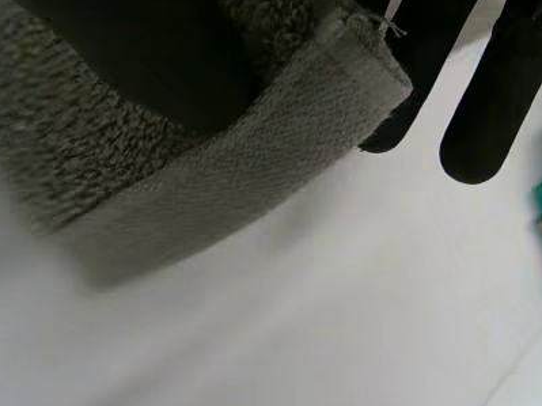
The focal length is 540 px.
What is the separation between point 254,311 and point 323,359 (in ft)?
0.120

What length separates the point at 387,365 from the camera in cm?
22.8

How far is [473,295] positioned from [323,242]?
0.312 ft

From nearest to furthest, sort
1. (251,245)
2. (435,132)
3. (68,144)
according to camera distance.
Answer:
(68,144) < (251,245) < (435,132)

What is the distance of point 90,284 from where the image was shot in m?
0.170

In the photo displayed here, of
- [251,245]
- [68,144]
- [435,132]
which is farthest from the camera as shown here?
[435,132]

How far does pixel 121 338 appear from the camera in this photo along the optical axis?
17.3 cm

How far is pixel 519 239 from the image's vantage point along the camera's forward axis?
28.9 centimetres

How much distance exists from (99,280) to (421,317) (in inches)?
5.64

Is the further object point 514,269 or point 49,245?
point 514,269

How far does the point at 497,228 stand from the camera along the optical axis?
0.280 metres

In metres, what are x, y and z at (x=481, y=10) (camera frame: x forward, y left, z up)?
(0.300, -0.124, 0.114)

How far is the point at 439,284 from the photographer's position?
0.826ft

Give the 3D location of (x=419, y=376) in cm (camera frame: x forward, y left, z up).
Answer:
(23.7, -6.5, -7.6)

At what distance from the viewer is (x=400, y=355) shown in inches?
9.17

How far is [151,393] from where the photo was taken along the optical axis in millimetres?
176

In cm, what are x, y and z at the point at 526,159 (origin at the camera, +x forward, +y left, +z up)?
(30.2, -15.0, 2.5)

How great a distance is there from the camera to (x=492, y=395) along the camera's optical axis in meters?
0.261

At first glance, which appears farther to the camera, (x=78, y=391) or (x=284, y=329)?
(x=284, y=329)

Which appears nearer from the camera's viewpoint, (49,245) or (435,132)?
(49,245)

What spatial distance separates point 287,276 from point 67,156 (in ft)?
0.300

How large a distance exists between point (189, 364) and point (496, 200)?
187 mm

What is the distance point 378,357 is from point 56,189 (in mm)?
143
